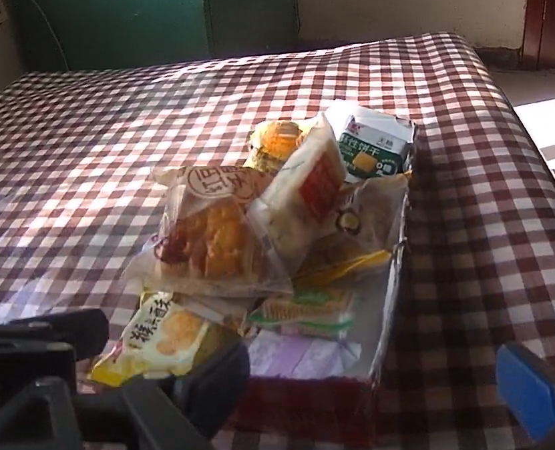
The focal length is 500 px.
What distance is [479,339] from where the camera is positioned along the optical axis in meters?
0.28

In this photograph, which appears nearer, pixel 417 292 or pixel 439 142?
pixel 417 292

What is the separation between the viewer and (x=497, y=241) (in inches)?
13.31

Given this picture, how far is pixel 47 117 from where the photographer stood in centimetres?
68.3

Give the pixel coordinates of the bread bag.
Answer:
[212, 236]

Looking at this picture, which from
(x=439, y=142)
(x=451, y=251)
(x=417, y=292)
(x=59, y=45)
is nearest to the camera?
(x=417, y=292)

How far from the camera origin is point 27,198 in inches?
19.59

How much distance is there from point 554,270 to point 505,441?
5.46 inches

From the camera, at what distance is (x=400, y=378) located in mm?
265

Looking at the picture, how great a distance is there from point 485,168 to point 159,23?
2.961 ft

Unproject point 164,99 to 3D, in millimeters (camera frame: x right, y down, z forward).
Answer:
(-160, -171, 661)

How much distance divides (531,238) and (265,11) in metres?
1.26

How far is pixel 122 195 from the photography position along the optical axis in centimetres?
47.2

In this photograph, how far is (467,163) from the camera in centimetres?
43.1

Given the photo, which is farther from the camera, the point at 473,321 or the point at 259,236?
the point at 473,321

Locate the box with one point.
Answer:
(389, 306)

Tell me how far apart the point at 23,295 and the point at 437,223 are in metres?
0.34

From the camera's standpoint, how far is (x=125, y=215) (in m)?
0.44

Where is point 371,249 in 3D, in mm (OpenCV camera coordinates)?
(54, 14, 288)
